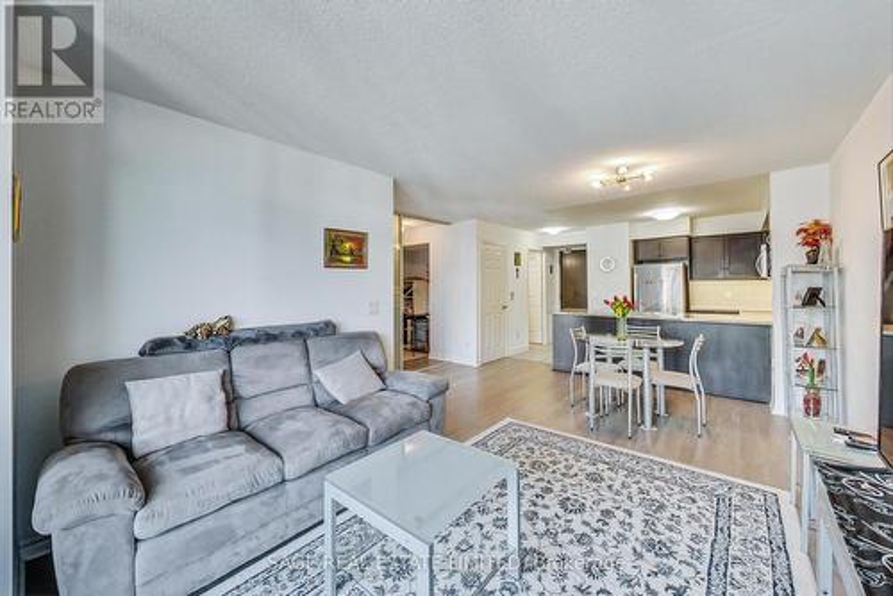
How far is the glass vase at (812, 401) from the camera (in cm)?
311.3
